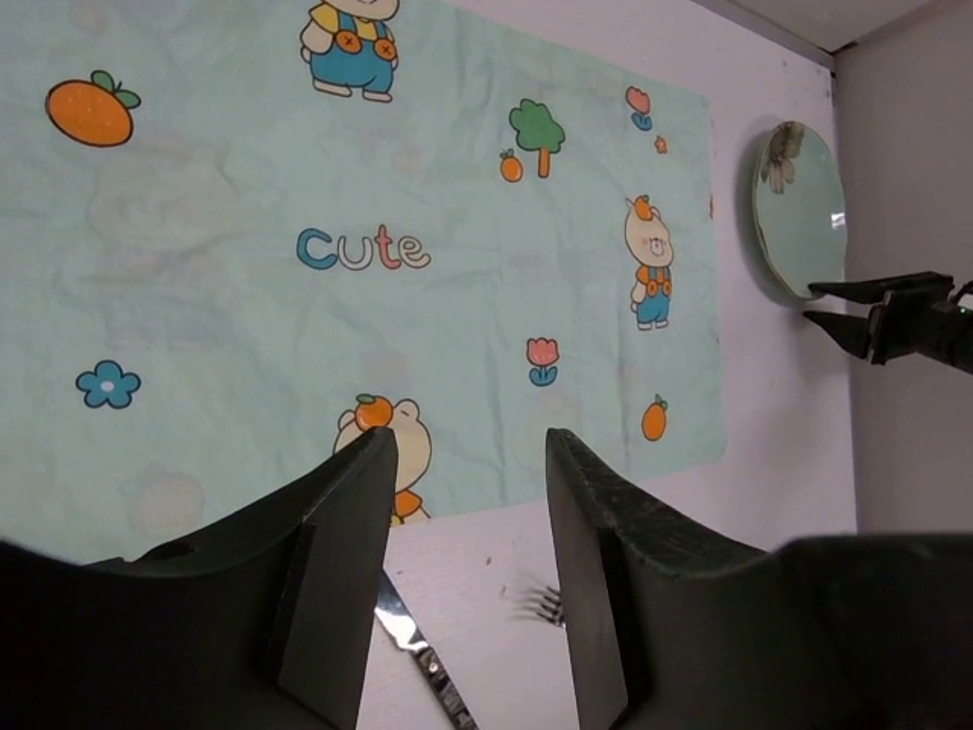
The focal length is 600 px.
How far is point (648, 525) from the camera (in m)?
0.08
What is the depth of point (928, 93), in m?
0.72
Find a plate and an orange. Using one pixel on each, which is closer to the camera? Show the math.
Plate: pixel (798, 193), depth ≈ 67.9 cm
Orange: pixel (654, 422), depth ≈ 52.7 cm
Comparison: 52.7 < 67.9
Closer: orange
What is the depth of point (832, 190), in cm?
71.6
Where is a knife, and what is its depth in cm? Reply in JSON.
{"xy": [393, 615], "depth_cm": 37.9}
